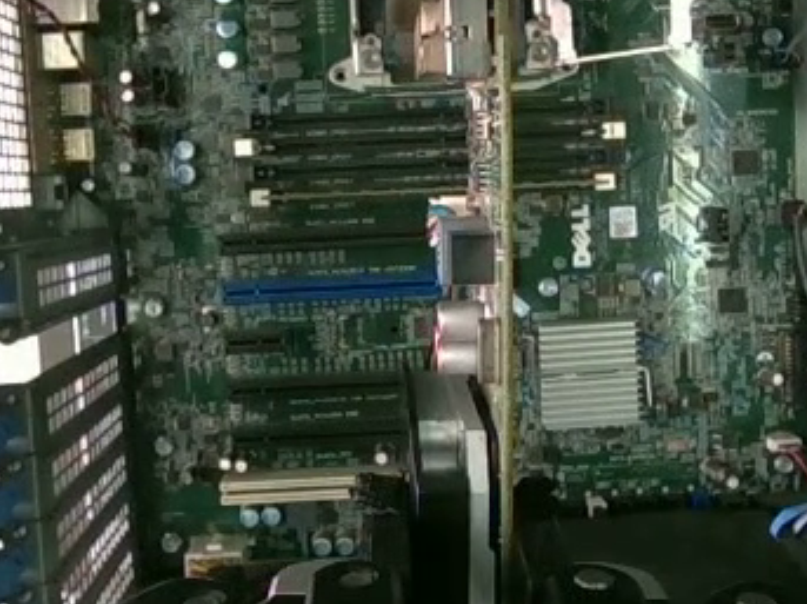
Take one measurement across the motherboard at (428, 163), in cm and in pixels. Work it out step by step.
Real size ≈ 29.7 cm
Edge pixels: (88, 190), (792, 136)
Size in pixels = √((792 − 88)² + (190 − 136)²) = 706 px
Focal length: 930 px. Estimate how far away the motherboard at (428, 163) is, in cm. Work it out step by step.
Depth = focal length × real size ÷ size in pixels = 930 × 29.7 ÷ 706 = 39.1 cm
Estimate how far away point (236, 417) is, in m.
0.391
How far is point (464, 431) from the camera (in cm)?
13.9
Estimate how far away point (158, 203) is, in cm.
38.6
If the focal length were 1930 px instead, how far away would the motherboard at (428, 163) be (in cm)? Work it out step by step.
Depth = focal length × real size ÷ size in pixels = 1930 × 29.7 ÷ 706 = 81.2 cm
